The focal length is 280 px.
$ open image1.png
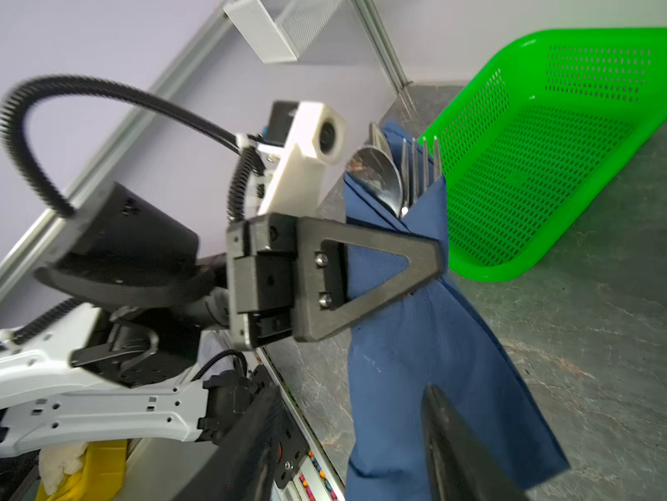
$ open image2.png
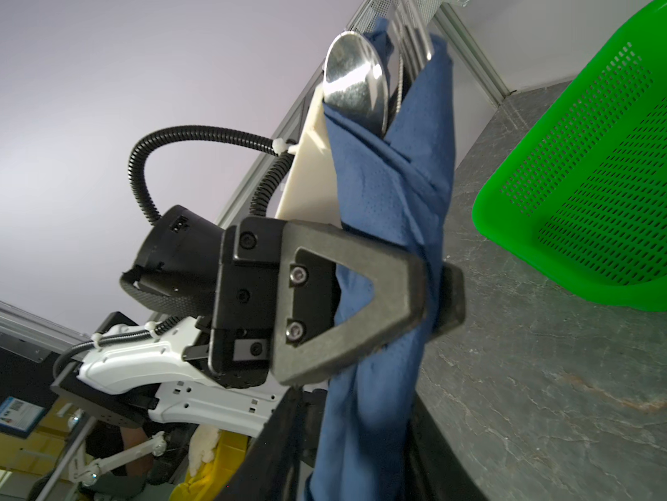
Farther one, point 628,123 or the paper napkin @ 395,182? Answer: point 628,123
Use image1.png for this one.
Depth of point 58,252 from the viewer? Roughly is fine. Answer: 16 cm
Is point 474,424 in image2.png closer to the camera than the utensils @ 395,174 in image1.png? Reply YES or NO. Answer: NO
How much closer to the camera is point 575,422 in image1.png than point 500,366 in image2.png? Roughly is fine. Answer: 8 cm
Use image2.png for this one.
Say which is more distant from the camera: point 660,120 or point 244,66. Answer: point 244,66
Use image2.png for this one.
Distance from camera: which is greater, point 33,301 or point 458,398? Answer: point 33,301
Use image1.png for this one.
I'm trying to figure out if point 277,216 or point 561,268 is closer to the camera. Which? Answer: point 277,216
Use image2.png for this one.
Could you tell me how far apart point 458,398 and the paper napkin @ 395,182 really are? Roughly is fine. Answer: 42 cm
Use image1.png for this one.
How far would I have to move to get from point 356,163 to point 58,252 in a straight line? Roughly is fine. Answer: 17 cm
